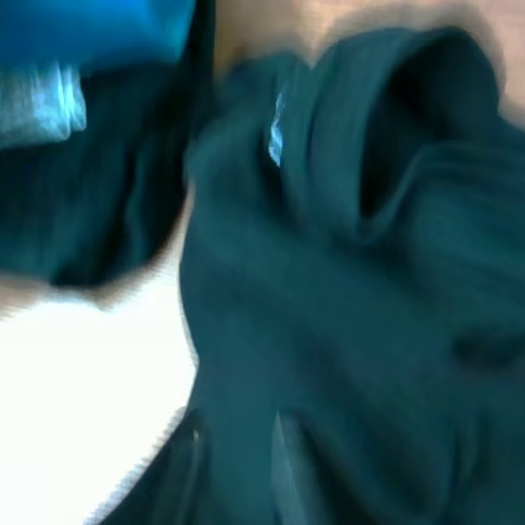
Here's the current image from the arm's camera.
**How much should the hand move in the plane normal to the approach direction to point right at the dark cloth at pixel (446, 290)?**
Right 8.6 centimetres / down 2.7 centimetres.

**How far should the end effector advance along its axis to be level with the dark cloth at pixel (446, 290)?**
10.5 centimetres.

